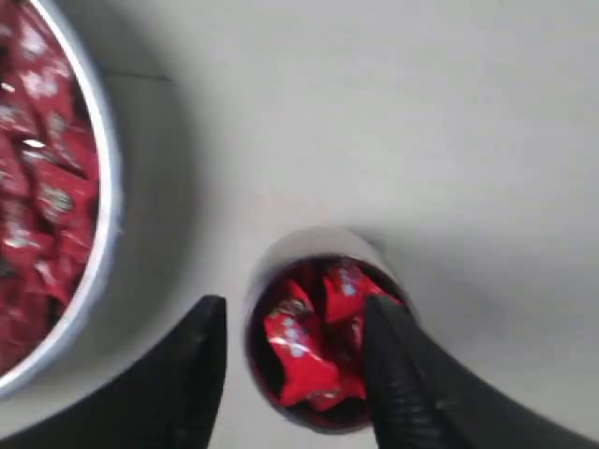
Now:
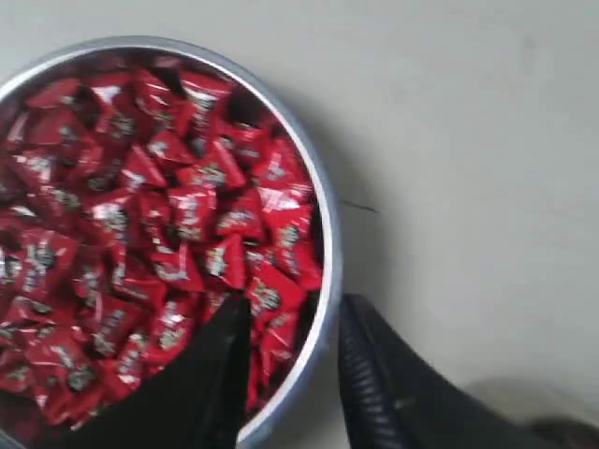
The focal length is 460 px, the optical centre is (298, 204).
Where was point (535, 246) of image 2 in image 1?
[345, 90]
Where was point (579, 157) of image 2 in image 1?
out of view
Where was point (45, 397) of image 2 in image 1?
out of view
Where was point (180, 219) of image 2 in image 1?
out of view
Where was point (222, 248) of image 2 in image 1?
out of view
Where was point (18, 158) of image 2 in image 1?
out of view
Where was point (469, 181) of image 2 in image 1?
[268, 27]
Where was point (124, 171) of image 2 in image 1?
out of view
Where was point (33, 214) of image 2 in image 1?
out of view
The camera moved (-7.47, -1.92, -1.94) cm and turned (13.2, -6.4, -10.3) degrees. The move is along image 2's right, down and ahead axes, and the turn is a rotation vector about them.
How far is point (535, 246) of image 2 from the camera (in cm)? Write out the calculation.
Match in image 1: (345, 90)
Lens distortion: small
Without the rotation = (345, 90) rotated by (-13.2, 6.4, 10.3) degrees = (406, 211)
Shift in x = 406 - 535 = -129 px
Pixels from centre = 406 - 298 = 108 px
Depth = (focal length * move right - pixels from centre * move ahead) / shift = (460 * (-7.47) - 108 * (-1.94)) / (-129) = (-3436.2 - (-209.52)) / (-129) = -3226.68 / (-129) = 25.0 cm
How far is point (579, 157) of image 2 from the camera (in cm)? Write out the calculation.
Match in image 1: out of view, so can't triangulate
Depth by eye ≈ 26.1 cm
